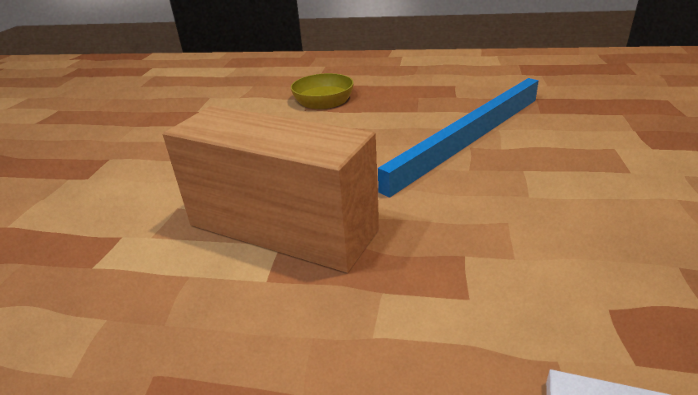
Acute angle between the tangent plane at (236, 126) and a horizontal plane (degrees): 0
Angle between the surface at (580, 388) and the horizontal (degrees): 0
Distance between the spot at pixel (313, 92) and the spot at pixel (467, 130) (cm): 19.1
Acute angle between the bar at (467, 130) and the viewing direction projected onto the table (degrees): 47
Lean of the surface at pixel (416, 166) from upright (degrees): 0
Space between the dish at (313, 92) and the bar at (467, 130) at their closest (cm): 13.2
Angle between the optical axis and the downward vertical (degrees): 56
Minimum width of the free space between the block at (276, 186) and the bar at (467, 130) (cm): 3.8
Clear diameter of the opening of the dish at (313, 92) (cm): 6.3
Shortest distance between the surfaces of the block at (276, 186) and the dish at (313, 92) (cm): 15.3
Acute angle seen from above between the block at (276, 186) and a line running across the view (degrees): 27
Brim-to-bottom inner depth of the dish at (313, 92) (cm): 1.3
